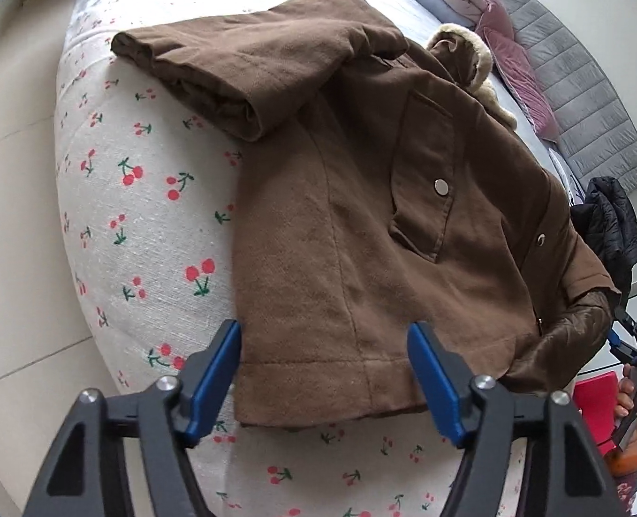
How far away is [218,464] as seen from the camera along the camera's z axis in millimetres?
100

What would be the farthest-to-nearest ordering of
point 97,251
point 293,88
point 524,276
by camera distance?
1. point 524,276
2. point 293,88
3. point 97,251

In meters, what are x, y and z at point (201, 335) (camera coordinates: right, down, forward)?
(-0.050, 0.033, 0.114)

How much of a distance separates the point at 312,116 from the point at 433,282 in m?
0.134

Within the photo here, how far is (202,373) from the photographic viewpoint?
0.079 m

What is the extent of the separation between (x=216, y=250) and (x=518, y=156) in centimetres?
27.5

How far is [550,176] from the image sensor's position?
224 mm

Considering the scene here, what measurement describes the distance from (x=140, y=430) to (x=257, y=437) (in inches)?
2.65

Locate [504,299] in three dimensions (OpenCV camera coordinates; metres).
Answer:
(0.172, 0.039, 0.227)

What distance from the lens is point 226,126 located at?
0.144 m

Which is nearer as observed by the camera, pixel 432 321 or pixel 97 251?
pixel 97 251

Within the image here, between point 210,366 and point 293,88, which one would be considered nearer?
point 210,366

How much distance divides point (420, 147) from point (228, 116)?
0.159 m

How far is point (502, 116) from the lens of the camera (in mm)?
420

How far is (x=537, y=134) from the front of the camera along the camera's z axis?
0.994 m

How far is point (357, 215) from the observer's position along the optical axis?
151 mm

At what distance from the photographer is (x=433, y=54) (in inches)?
16.50

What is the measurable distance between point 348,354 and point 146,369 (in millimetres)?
89

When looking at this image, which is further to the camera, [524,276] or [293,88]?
[524,276]

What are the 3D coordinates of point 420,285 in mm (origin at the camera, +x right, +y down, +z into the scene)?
(60, 16, 162)

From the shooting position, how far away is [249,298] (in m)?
0.107

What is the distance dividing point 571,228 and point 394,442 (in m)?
0.339

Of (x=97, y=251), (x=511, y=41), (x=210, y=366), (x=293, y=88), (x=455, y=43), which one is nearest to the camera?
(x=210, y=366)
